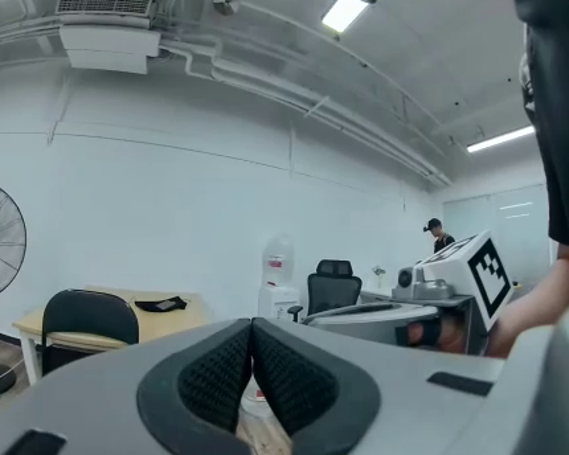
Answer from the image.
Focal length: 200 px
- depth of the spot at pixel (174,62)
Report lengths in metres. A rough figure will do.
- About 1.8 meters from the camera.
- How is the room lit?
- The room is brightly lit by white lights on the ceiling.
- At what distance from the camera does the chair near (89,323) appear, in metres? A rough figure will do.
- Approximately 0.6 meters.
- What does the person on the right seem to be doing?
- Holding or handling a device with a black-and-white marker
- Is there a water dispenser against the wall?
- Yes, there is.
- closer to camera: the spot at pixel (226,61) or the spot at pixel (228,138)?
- The spot at pixel (226,61) is nearer.
